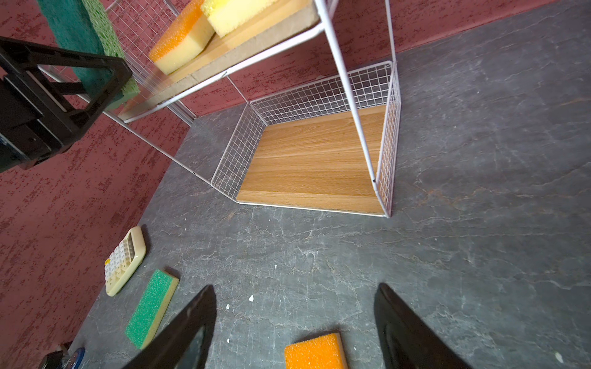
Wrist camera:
Q: Which way in the image, up or down, should the robot move the orange sponge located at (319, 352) to put it at the wooden board located at (308, 167)?
A: Up.
Q: Tell me if the orange sponge is on the left or right side of the fingertips as seen in the image.
A: Right.
Q: In the picture, does the wooden board located at (308, 167) sit to the left or to the right of the jaws of the gripper?
A: Right.
Q: How does the wooden board located at (308, 167) compare with the orange sponge in distance from the camera? Answer farther or closer.
A: Farther.
